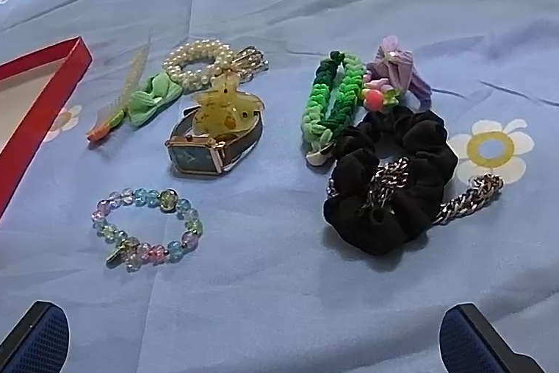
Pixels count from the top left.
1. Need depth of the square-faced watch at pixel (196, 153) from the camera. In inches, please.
10.2 in from the camera.
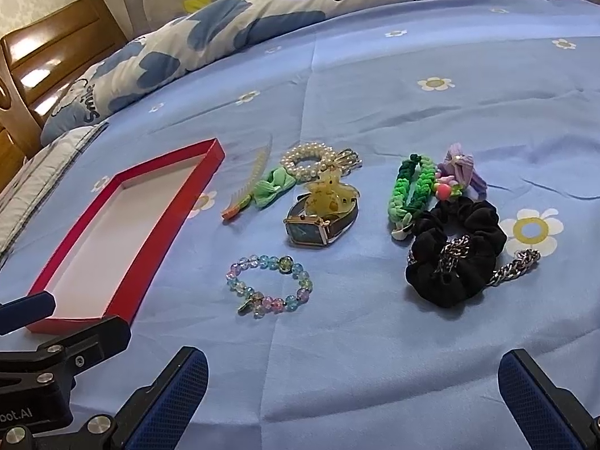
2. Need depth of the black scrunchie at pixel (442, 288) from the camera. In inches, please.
7.5 in from the camera.
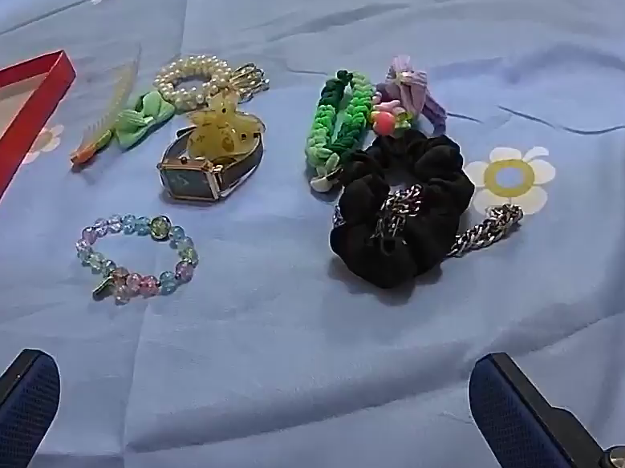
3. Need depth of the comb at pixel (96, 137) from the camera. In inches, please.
12.7 in from the camera.
